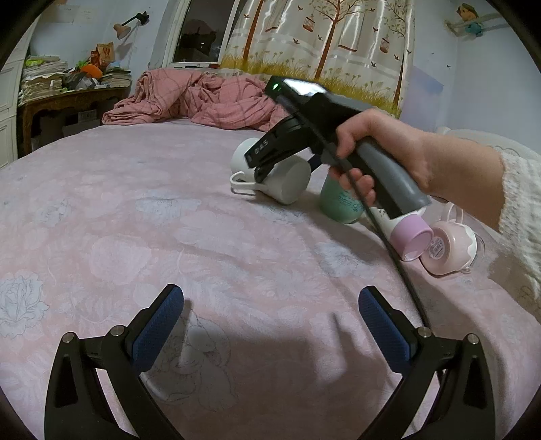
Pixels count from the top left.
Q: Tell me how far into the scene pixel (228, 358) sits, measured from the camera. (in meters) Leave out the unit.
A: 0.103
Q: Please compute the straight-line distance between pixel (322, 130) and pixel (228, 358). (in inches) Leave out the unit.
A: 7.8
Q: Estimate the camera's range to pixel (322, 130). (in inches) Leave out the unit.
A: 6.9
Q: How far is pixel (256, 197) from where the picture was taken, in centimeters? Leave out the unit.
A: 31.4
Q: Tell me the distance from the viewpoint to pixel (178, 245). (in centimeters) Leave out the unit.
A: 18.1
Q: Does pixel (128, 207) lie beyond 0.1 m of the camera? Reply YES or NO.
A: YES
